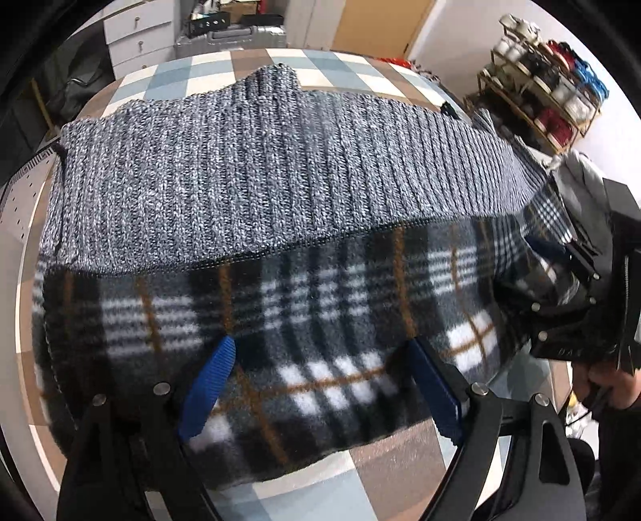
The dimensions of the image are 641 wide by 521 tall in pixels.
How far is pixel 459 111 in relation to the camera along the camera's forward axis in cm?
39.3

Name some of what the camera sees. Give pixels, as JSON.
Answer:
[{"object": "knit sweater", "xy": [248, 168]}, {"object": "checked tablecloth", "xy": [393, 460]}, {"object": "silver suitcase", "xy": [232, 36]}]

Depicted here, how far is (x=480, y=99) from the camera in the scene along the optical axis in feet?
3.100
